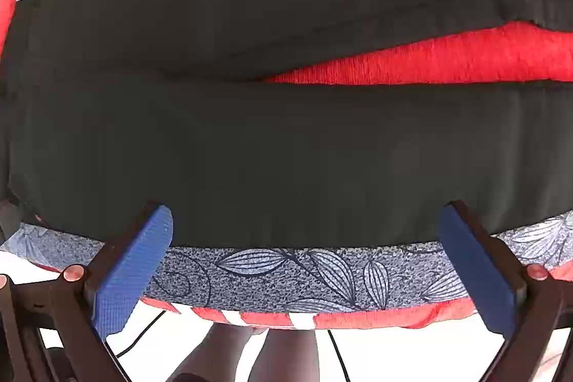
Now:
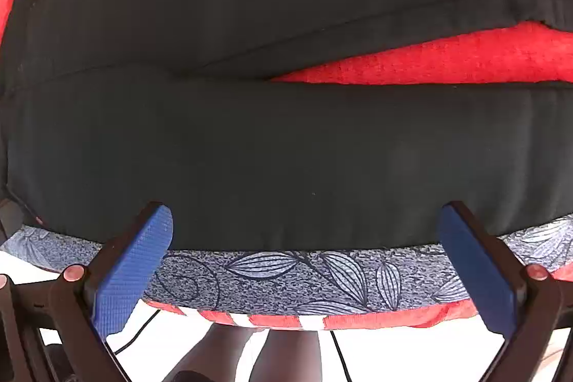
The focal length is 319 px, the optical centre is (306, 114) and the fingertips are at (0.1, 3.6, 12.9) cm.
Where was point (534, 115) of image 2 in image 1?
[523, 115]
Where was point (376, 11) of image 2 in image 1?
[367, 13]
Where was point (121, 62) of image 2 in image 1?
[119, 67]
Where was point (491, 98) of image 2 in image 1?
[479, 98]
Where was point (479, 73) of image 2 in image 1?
[467, 73]
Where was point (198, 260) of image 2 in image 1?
[190, 256]
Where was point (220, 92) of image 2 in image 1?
[212, 94]
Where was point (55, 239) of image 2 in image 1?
[53, 236]
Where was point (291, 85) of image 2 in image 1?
[282, 86]
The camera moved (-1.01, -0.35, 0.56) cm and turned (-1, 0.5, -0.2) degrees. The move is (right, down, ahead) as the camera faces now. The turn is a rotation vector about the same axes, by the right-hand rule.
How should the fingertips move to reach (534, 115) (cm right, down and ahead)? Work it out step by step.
Match in image 1: (523, 115)
Lens distortion: too large to triangulate
Depth by eye ~ 18.9 cm
Right of the camera ~ 16.7 cm
Down from the camera ~ 0.1 cm
From the fingertips = (right, down, depth) - fingertips = (16.7, 0.1, 18.9) - (0.1, 3.6, 12.9) = (16.6, -3.5, 6.0) cm
Between the fingers? no
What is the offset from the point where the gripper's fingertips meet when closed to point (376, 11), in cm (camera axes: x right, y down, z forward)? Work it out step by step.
Match in image 1: (367, 13)
Lens distortion: too large to triangulate
Depth by eye ~ 21.4 cm
Right of the camera ~ 5.0 cm
Down from the camera ~ -7.3 cm
From the fingertips = (right, down, depth) - fingertips = (5.0, -7.3, 21.4) - (0.1, 3.6, 12.9) = (4.9, -10.9, 8.5) cm
Between the fingers? no
